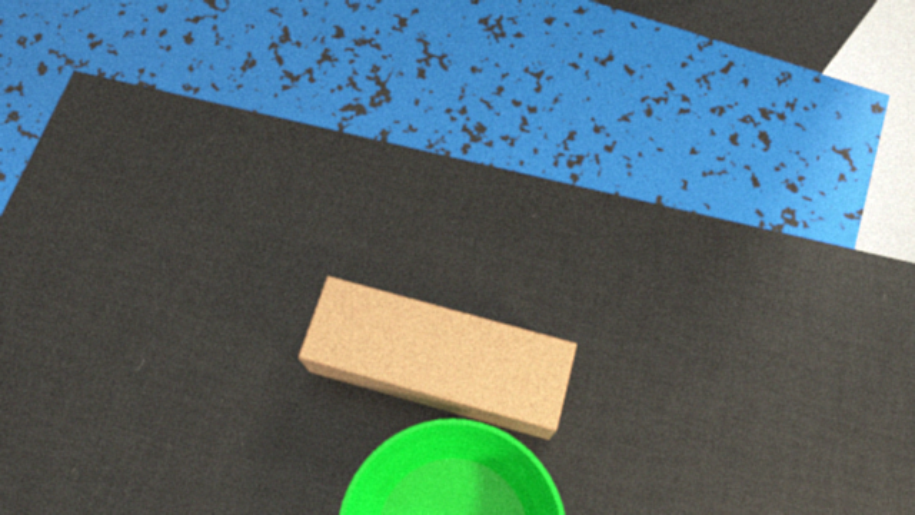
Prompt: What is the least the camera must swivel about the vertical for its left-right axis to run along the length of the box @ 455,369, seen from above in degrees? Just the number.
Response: 16

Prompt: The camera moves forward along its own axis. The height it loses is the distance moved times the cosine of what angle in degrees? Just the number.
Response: 21

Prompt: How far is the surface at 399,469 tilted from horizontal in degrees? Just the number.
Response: 62

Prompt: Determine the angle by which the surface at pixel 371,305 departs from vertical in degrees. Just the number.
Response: 90

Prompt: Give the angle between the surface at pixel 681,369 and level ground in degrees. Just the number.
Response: 0

